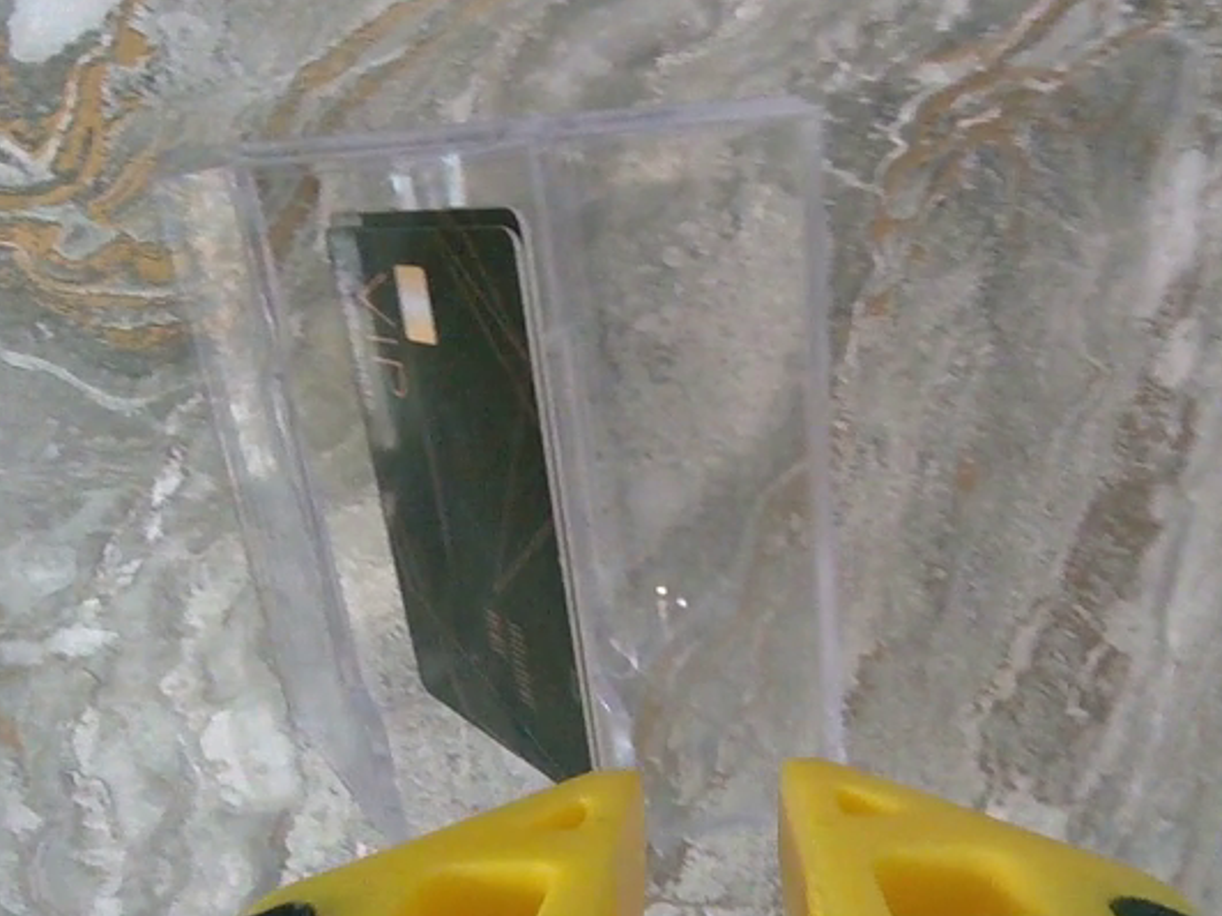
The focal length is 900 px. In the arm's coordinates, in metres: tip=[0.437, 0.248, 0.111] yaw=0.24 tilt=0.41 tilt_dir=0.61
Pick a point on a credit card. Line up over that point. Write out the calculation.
Credit card: at (482, 509)
Where the gripper would land: (606, 640)
Gap right in the image ≈ -0.013 m
Gap up in the image ≈ 0.017 m
Image right, in the arm's axes = (cos(yaw), sin(yaw)) = (cos(0.24), sin(0.24)) = (0.971, 0.238)
Image up, in the arm's axes = (-sin(yaw), cos(yaw)) = (-0.238, 0.971)
Move = gap right × image right + gap up × image up = -0.013 × (0.971, 0.238) + 0.017 × (-0.238, 0.971) = (-0.017, 0.013) m
Target = tip + move = (0.437, 0.248) + (-0.017, 0.013) = (0.420, 0.261) m
Distance to move = √((-0.017)² + 0.013²) = 0.021 m
Lined up before moving (within 0.02 m)? 0.021 ≥ 0.02, so no
